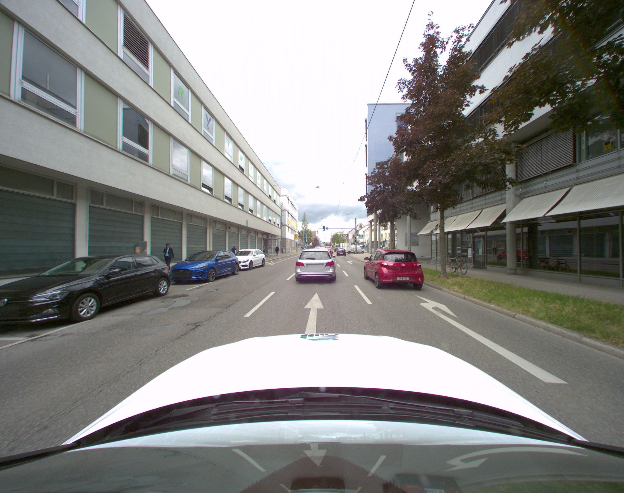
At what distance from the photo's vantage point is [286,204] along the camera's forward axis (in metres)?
54.1

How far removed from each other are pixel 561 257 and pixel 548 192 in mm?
7281

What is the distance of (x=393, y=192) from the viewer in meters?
19.3

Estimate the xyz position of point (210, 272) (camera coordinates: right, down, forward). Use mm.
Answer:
(-4881, 1256, 10713)

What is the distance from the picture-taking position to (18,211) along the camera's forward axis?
739 centimetres

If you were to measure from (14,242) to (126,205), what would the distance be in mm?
4467

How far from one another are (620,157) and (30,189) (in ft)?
66.4

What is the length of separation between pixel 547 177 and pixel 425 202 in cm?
618

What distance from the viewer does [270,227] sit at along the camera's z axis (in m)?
37.9

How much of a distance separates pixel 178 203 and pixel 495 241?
25.6 meters

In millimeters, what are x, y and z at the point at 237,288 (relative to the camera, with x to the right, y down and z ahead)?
(-2943, 1609, 8715)

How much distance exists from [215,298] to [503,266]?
51.4 feet

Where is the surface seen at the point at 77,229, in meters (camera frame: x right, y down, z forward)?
(-9.33, -0.61, 9.13)

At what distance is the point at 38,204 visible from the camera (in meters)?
7.96

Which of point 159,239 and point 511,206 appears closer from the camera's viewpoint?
point 511,206

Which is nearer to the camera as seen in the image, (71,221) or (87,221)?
(71,221)

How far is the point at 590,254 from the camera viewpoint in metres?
13.9

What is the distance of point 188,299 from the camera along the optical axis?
7.15 meters

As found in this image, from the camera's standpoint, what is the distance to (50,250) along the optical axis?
27.3 feet

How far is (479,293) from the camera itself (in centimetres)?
702

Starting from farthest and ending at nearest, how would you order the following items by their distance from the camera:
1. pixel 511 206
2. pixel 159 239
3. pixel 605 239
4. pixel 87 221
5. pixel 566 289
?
pixel 605 239 > pixel 159 239 > pixel 511 206 > pixel 87 221 > pixel 566 289

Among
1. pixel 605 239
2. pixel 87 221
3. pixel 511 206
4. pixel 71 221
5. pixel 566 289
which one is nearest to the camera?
pixel 566 289

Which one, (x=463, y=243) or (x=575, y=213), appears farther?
(x=463, y=243)
